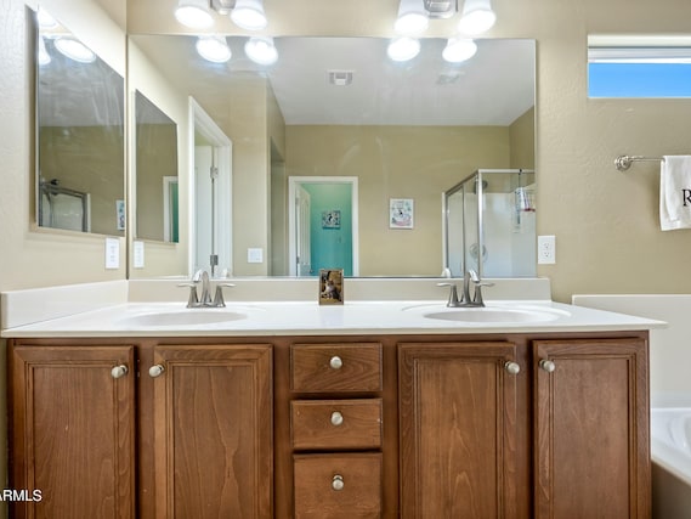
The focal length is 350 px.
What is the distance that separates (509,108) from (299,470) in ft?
5.64

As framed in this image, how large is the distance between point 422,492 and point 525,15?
2017 millimetres

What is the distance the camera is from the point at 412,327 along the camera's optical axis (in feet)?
3.40

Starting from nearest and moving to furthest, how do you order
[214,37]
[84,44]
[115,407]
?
[115,407]
[84,44]
[214,37]

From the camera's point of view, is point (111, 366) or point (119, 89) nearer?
point (111, 366)

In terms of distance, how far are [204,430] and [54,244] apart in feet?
2.66

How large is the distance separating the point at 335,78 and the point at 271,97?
12.5 inches

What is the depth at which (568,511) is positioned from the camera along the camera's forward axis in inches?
41.5

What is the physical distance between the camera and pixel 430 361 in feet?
3.41

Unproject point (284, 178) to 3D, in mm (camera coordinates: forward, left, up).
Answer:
(1657, 284, 381)

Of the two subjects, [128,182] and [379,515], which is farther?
[128,182]

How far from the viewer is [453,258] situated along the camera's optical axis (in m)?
1.67

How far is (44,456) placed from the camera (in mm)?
990

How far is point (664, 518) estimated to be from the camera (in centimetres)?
119

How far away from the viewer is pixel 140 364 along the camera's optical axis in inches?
40.3

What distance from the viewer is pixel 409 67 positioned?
1.65 meters

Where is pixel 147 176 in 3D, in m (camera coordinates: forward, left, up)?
(1.66, 0.93, 0.39)

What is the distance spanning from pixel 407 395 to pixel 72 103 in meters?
1.52

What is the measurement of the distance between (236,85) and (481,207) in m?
1.29

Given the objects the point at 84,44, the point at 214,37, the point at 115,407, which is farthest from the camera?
the point at 214,37

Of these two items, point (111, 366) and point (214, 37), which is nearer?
point (111, 366)

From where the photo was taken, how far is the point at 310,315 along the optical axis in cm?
127

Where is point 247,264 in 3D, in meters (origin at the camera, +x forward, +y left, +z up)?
(1.67, 0.46, -0.02)
